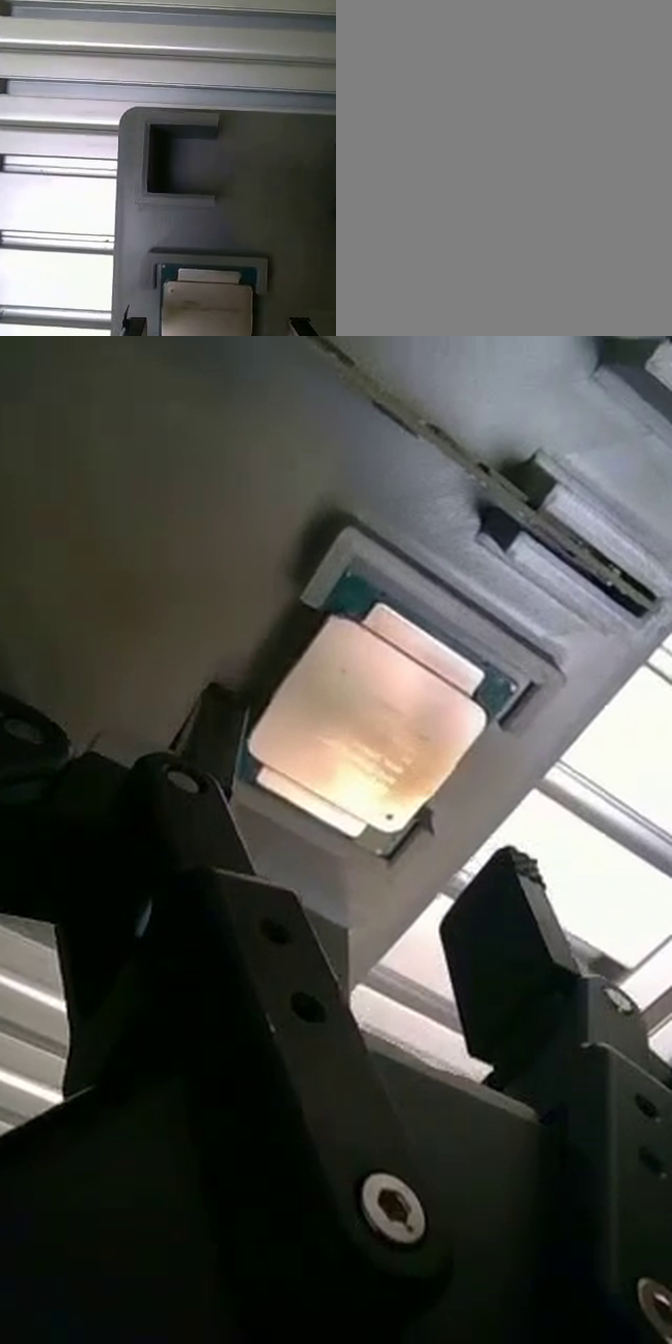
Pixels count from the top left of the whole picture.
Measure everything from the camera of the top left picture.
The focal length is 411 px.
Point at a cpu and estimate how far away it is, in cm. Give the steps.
Pixel: (208, 322)
Edges: (159, 316), (254, 320)
Apparent span = √((254 − 159)² + (320 − 316)²) = 95 px
True span ≈ 4.4 cm
Depth = focal length × true span ÷ apparent span = 411 × 4.4 ÷ 95 = 19.0 cm
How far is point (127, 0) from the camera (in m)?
0.208
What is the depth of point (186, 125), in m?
0.173
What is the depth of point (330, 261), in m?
0.204
